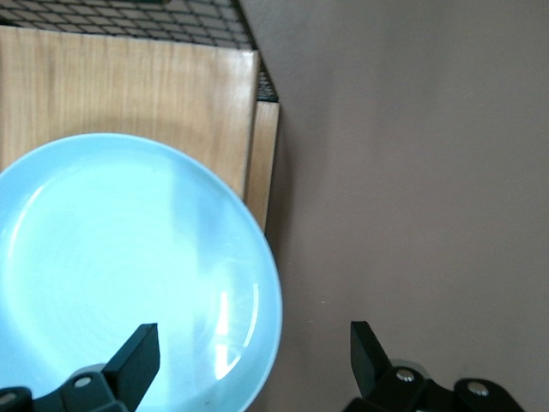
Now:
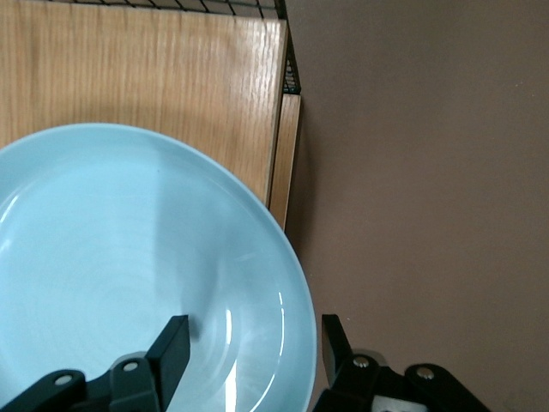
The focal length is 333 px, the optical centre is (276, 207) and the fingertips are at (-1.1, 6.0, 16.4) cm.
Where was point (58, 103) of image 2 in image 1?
[71, 115]
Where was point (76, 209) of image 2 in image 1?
[86, 202]
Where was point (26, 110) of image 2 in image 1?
[43, 120]
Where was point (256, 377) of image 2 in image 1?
[236, 338]
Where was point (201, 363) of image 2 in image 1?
[189, 329]
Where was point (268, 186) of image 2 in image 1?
[244, 183]
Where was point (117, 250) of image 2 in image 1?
[120, 235]
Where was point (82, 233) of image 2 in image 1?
[91, 221]
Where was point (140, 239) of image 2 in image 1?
[140, 227]
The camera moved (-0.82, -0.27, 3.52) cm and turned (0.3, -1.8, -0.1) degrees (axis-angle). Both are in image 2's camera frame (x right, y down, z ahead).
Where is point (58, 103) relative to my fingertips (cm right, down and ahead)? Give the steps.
Match in image 1: (71, 115)
Lens distortion: small
With the camera's turn undone = (71, 115) rotated by (-0.3, 1.8, 0.1) degrees = (86, 118)
Disparity in x = 86 - 58 = 28 px
Pixels from centre = 86 - 276 = -190 px
Depth = (focal length * move right - pixels from centre * move ahead) / disparity = (333 * (-0.82) - (-190) * 3.52) / 28 = (-273.06 - (-668.8)) / 28 = 395.74 / 28 = 14.1 cm
Right of the camera = (x - centre x) * depth / focal length = (58 - 276) * 14.1 / 333 = -9.2 cm
Down from the camera = (y - centre y) * depth / focal length = (103 - 207) * 14.1 / 333 = -4.4 cm
From the fingertips = (right, down, depth) - fingertips = (-9.2, -4.4, 14.1) - (-1.1, 6.0, 16.4) = (-8.1, -10.4, -2.3) cm
Would the fingertips close on that exact spot? no
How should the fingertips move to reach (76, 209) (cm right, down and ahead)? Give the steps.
Match in image 1: (86, 202)
Lens distortion: small
With the camera's turn undone = (86, 202) rotated by (-0.3, 1.8, 0.1) degrees = (100, 203)
Disparity in x = 100 - 76 = 24 px
Pixels from centre = 100 - 276 = -176 px
Depth = (focal length * move right - pixels from centre * move ahead) / disparity = (333 * (-0.82) - (-176) * 3.52) / 24 = (-273.06 - (-619.52)) / 24 = 346.46 / 24 = 14.4 cm
Right of the camera = (x - centre x) * depth / focal length = (76 - 276) * 14.4 / 333 = -8.6 cm
Down from the camera = (y - centre y) * depth / focal length = (209 - 207) * 14.4 / 333 = 0.1 cm
From the fingertips = (right, down, depth) - fingertips = (-8.6, 0.1, 14.4) - (-1.1, 6.0, 16.4) = (-7.5, -5.9, -2.0) cm
Would the fingertips close on that exact spot? no
